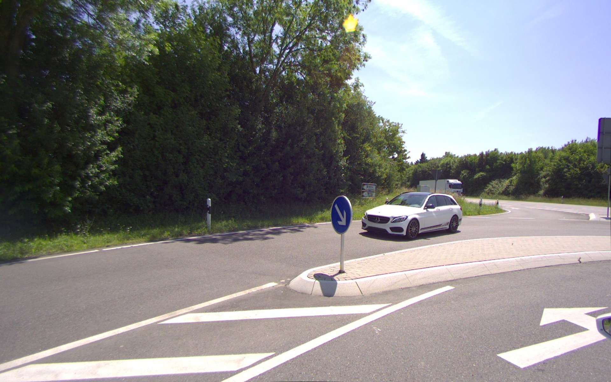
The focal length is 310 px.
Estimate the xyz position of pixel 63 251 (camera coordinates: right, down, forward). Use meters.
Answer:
(-5.14, 1.19, 6.59)

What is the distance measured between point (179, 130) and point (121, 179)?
277 cm

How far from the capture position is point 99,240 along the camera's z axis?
25.6ft

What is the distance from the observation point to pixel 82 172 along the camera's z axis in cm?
946

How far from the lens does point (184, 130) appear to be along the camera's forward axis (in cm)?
1247

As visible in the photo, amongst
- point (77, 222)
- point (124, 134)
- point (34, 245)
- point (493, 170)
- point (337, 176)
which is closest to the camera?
point (34, 245)

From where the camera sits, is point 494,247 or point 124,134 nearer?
point 494,247

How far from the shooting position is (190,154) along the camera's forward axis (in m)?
12.6

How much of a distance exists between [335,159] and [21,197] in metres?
14.7

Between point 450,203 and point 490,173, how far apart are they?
252 ft

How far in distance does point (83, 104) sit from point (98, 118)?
1.20m

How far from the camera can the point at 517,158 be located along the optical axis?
6397 cm

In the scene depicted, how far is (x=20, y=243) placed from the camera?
6987mm

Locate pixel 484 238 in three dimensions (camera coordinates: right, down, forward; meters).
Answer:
(5.15, 1.26, 9.12)

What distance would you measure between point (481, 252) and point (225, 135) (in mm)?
11048

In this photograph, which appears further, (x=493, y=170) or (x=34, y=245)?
(x=493, y=170)

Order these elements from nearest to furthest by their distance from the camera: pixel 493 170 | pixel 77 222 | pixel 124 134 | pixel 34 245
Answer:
1. pixel 34 245
2. pixel 77 222
3. pixel 124 134
4. pixel 493 170

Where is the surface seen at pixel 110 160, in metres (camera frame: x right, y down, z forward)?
(-6.40, -1.02, 10.18)

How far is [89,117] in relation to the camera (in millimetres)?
8518

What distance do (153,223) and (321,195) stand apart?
32.8 ft

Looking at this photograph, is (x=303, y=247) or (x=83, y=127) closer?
(x=303, y=247)

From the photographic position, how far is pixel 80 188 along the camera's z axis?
9366mm

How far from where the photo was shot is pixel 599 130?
22.0 metres
